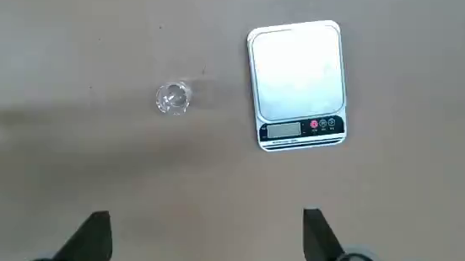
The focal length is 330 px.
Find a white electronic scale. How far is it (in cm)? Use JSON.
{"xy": [297, 84], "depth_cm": 51.4}
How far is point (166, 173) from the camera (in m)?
0.57
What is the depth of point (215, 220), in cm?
57.7
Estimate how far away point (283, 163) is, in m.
0.56
